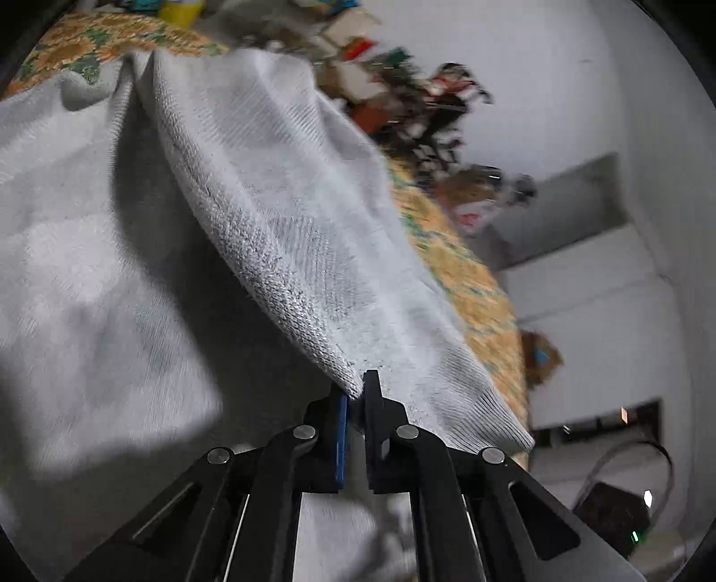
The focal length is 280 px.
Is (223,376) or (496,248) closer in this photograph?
(223,376)

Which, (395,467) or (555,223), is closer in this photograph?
(395,467)

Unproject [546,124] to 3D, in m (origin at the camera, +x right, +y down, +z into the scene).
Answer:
(1.838, -1.738, 1.743)

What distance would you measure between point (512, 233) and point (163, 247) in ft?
12.340

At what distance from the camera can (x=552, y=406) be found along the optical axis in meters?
2.281

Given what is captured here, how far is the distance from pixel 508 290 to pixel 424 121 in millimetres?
2454

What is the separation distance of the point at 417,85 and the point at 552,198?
2146 mm

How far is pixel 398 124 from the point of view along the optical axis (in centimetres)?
174.2

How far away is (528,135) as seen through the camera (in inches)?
75.46

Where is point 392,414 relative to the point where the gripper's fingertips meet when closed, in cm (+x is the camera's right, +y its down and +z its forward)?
(1.4, 0.5, -3.7)

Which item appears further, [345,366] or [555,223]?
[555,223]

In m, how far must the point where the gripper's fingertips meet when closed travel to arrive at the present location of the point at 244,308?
0.066

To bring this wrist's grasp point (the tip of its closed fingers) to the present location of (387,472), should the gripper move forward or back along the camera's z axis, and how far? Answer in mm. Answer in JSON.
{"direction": "back", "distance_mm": 60}

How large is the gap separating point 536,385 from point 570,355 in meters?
0.532

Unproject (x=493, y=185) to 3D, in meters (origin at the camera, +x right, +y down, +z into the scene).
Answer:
(1.392, -1.209, 2.353)

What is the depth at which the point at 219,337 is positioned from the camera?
0.126 meters

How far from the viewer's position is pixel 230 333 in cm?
13.0

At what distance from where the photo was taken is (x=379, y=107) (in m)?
1.656

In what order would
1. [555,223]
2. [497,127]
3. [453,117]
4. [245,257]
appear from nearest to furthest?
1. [245,257]
2. [453,117]
3. [497,127]
4. [555,223]

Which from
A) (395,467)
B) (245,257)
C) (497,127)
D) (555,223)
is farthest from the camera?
(555,223)

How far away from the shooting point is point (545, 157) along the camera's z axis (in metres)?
2.071

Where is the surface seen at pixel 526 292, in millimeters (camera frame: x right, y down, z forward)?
(2172, -172, 3044)

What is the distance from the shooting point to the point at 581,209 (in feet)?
8.197

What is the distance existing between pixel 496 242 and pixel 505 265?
1.154 feet

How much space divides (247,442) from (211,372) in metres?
0.039

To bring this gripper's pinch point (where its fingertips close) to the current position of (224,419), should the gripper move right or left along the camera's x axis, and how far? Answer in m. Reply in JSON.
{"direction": "left", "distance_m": 0.063}

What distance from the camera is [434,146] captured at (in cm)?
181.9
